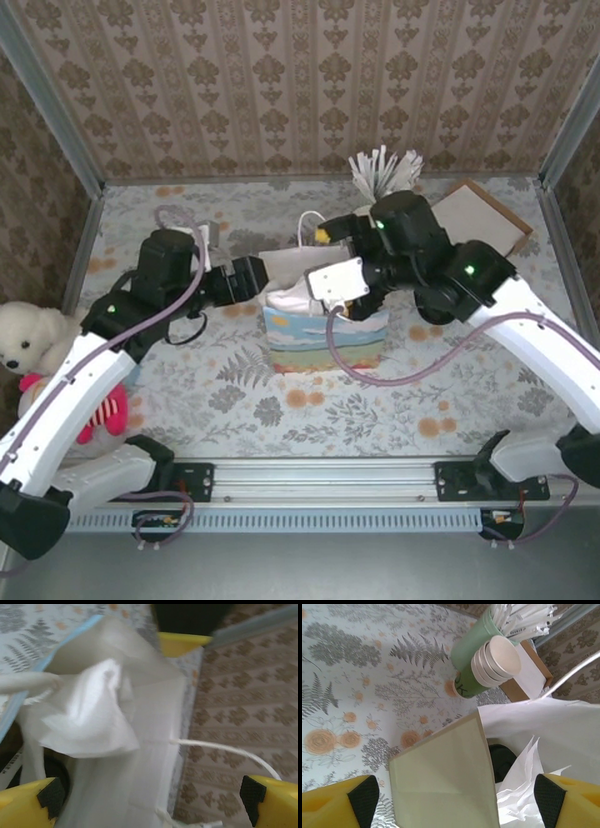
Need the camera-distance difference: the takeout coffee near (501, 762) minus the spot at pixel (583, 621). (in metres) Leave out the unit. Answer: -0.396
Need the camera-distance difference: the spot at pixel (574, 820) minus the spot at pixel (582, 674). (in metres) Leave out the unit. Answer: -0.629
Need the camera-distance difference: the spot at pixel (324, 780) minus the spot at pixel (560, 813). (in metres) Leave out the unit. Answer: 0.199
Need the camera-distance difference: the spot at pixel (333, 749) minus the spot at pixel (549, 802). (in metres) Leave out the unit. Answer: 0.209
